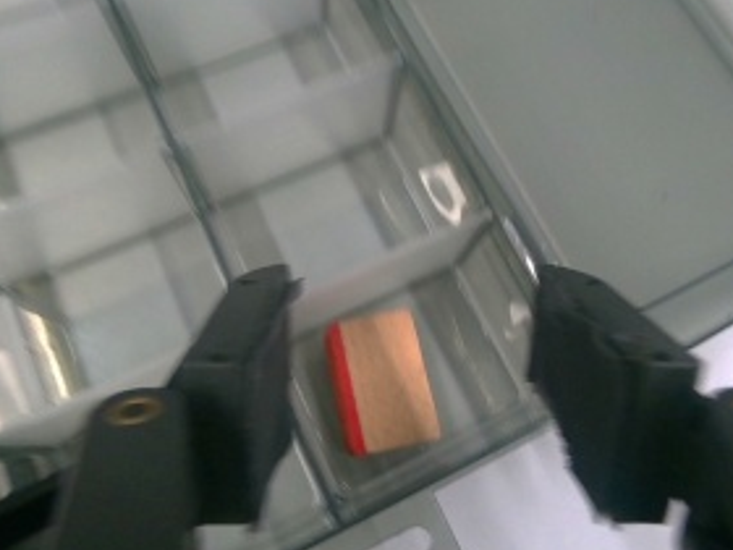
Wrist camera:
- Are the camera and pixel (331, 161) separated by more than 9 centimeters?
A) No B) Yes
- B) Yes
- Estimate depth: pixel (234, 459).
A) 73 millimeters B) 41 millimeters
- A) 73 millimeters
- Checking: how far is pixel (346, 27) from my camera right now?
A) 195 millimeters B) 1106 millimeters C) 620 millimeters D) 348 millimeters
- A) 195 millimeters
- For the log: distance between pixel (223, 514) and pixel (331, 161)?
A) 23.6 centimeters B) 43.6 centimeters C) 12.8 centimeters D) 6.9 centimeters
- C) 12.8 centimeters
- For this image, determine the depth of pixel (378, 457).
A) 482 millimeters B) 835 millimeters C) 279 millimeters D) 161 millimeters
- D) 161 millimeters
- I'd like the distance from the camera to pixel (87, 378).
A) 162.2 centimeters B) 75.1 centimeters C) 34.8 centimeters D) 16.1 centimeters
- D) 16.1 centimeters
